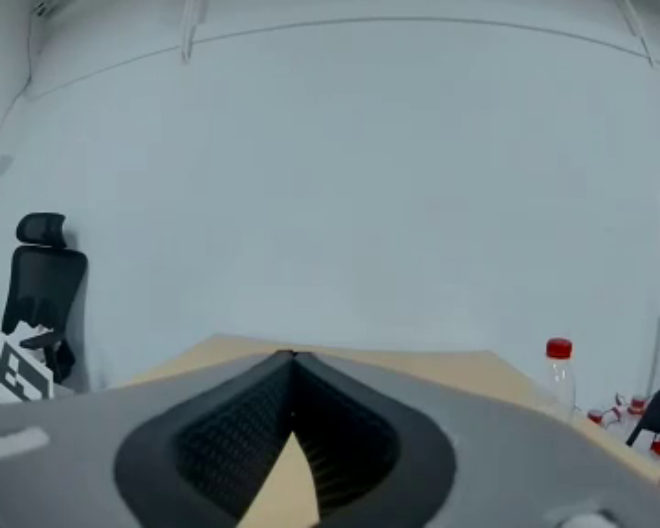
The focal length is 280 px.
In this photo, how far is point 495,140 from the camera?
2.953 ft

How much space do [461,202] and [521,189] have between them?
246 millimetres

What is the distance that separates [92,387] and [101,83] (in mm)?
1686

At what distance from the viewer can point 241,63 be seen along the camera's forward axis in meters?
0.972

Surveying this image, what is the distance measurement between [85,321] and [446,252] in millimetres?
1655

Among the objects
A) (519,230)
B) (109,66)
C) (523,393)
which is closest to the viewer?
(523,393)

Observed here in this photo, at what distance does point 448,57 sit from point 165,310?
1.556 m

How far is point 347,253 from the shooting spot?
3.168 ft

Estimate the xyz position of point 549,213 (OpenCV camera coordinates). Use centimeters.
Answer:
(81.2, -15.7, 89.2)

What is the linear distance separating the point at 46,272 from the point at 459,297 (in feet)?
6.028

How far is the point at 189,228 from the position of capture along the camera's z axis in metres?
1.017

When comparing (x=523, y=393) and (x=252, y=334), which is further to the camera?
(x=252, y=334)

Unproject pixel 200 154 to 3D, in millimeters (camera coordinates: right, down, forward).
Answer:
(-529, -441, 1002)

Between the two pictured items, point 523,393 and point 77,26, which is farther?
point 77,26

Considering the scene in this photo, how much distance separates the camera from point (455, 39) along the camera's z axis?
0.889m

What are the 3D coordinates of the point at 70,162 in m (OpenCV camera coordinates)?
(-1.425, -0.515, 1.076)

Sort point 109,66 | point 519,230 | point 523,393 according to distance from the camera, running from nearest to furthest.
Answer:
1. point 523,393
2. point 519,230
3. point 109,66

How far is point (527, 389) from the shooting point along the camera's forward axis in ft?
1.978

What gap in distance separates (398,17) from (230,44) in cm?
77.3

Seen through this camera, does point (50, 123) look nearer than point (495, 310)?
No

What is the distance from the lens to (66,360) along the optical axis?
3.263ft

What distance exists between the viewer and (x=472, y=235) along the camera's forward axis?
926mm

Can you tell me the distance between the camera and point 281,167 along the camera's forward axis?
97.4 cm
